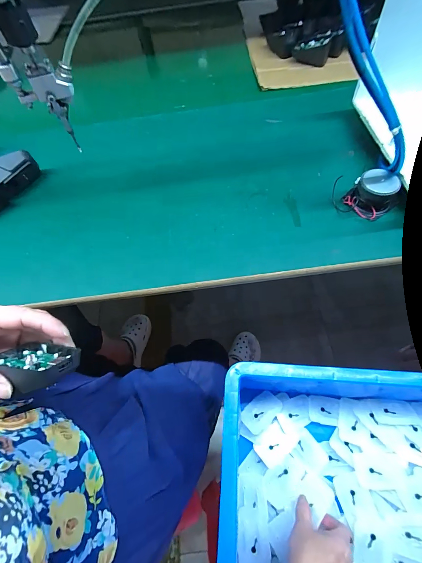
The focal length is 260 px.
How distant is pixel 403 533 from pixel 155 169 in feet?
2.036

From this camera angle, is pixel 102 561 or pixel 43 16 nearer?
pixel 102 561

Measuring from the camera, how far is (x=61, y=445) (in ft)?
0.953

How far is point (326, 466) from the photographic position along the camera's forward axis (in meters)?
0.415

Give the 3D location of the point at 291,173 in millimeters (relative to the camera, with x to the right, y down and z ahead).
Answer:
(115, -153, 375)

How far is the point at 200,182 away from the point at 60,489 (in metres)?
0.394

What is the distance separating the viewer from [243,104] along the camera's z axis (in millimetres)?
461

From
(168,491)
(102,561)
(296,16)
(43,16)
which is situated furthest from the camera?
(43,16)

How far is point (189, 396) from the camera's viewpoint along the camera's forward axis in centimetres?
45.9

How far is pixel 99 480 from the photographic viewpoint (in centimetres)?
30.3

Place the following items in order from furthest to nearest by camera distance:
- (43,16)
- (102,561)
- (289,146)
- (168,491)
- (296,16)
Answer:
(43,16) > (296,16) > (289,146) > (168,491) > (102,561)

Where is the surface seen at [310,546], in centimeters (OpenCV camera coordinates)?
(11.4, 30.5, 30.4)

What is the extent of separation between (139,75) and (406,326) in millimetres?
1598

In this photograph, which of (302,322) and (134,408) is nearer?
(134,408)

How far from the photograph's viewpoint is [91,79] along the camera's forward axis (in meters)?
1.334

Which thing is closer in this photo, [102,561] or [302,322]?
[102,561]

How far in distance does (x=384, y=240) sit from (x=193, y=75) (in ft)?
4.450

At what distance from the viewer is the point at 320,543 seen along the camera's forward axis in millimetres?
308

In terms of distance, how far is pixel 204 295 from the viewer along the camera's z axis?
1.108m

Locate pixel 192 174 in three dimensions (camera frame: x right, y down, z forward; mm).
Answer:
(-27, -160, 395)

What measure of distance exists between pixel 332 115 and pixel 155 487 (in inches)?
24.09

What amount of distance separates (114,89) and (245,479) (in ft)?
5.575

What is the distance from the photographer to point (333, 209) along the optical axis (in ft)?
1.104
